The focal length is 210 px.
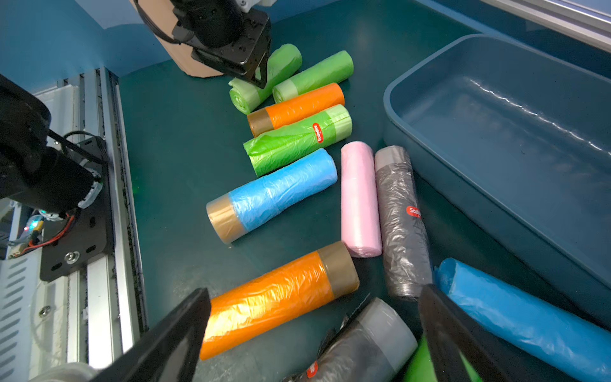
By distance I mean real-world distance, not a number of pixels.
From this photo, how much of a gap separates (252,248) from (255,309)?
7.7 cm

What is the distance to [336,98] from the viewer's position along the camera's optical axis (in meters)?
0.33

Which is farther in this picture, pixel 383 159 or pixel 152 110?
pixel 152 110

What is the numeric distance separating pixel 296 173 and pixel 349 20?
47.3 centimetres

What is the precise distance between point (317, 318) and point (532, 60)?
17.35 inches

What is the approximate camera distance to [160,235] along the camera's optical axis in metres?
0.27

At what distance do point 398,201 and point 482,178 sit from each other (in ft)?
0.49

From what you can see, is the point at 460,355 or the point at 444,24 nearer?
the point at 460,355

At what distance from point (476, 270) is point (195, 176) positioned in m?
0.35

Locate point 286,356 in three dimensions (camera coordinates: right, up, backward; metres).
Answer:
(-0.017, -0.153, -0.203)

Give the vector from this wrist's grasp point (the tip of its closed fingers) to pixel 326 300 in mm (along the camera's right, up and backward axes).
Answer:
(16, -50, -104)

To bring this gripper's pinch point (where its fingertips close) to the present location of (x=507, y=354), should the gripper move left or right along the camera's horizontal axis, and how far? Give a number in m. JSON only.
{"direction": "right", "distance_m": 0.052}

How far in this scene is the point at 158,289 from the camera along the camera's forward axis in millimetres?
241

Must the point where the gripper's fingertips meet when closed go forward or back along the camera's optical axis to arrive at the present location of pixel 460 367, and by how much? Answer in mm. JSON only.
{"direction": "back", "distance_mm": 17}

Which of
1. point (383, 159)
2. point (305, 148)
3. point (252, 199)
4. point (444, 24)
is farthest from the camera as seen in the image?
point (444, 24)

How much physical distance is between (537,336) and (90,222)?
472mm

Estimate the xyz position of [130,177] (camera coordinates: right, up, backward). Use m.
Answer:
(-0.261, 0.008, -0.321)

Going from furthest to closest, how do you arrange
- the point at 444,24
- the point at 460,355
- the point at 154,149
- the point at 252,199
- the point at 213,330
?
1. the point at 444,24
2. the point at 154,149
3. the point at 252,199
4. the point at 213,330
5. the point at 460,355

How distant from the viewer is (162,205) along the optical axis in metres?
0.29

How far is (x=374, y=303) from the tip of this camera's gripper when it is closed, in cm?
12.2

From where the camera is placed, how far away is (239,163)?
323mm

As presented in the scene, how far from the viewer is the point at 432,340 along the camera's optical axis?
87 millimetres

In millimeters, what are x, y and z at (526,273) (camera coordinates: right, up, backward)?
(234, -90, -226)

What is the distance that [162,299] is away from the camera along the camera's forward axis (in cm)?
23.5

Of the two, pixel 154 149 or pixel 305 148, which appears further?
pixel 154 149

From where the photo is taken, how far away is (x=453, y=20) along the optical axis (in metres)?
0.51

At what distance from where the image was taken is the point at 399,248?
0.21 metres
